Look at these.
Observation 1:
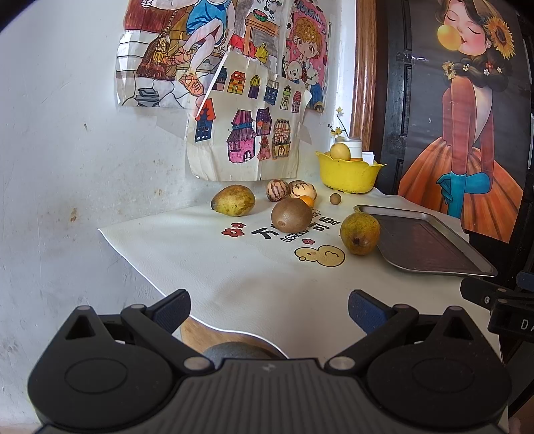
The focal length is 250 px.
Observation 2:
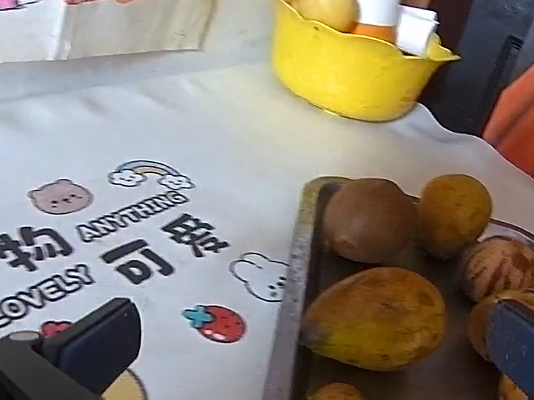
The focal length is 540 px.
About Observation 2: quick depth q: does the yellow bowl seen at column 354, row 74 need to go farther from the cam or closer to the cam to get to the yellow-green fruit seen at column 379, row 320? closer
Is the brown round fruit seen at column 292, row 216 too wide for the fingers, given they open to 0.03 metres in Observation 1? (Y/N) Y
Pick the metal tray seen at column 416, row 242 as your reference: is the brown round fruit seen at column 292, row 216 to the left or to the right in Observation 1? left
